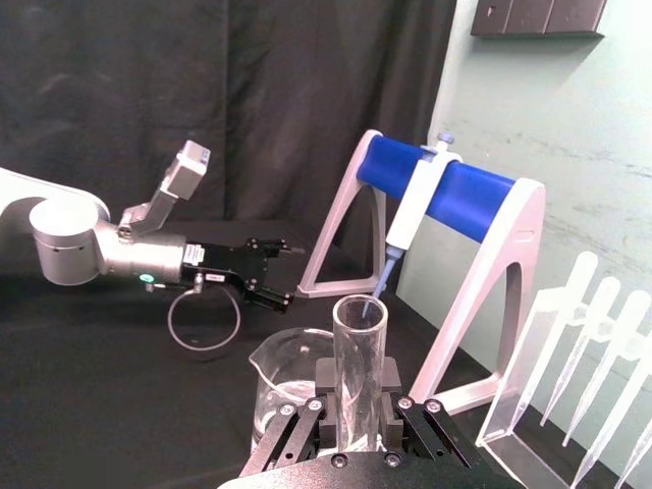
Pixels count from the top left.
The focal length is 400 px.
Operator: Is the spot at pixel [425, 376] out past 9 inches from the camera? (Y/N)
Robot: Y.
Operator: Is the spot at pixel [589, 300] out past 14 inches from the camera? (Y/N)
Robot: Y.
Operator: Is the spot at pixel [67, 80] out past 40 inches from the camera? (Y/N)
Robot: N.
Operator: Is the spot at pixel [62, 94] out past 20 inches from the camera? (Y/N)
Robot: Y.
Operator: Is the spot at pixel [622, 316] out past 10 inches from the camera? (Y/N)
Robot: Y.
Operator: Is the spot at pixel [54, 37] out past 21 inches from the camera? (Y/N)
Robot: Y.
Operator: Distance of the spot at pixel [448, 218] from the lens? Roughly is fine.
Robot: Roughly 17 inches.
